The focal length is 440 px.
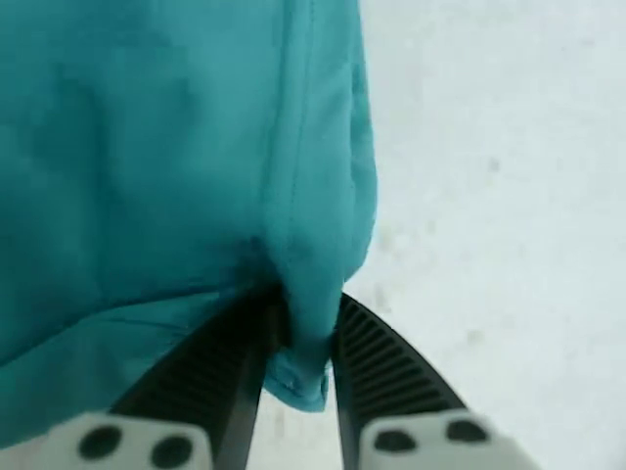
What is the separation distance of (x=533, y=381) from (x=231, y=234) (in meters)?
0.13

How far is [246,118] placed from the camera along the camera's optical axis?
4.93 inches

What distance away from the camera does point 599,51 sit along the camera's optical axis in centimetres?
14.1

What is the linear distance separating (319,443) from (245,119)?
13.6cm

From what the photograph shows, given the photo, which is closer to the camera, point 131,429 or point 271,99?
point 131,429

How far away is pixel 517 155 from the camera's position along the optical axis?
0.15m

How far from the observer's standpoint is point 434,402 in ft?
0.28

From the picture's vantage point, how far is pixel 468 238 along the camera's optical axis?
0.521ft

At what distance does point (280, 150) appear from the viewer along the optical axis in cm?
12.5

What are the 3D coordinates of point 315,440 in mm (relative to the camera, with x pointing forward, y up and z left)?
(185, -86, 3)

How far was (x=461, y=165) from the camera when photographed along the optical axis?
0.15 metres

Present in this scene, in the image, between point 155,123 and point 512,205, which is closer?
point 155,123

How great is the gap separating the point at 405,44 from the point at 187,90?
71mm

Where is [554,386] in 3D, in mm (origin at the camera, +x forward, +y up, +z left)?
(173, -59, -91)

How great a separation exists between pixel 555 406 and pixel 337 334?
0.383 feet

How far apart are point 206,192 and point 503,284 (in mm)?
110

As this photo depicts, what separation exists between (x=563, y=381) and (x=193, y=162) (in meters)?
0.16

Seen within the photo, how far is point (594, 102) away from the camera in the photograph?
0.14 meters

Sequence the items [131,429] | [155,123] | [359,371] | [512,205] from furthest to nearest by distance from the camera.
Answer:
[512,205]
[155,123]
[359,371]
[131,429]

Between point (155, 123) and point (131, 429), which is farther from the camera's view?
point (155, 123)

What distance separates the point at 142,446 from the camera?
0.07 meters

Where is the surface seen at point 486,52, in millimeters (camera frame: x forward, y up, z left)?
(143, 59, -53)

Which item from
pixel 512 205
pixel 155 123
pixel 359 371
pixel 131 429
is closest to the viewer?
pixel 131 429
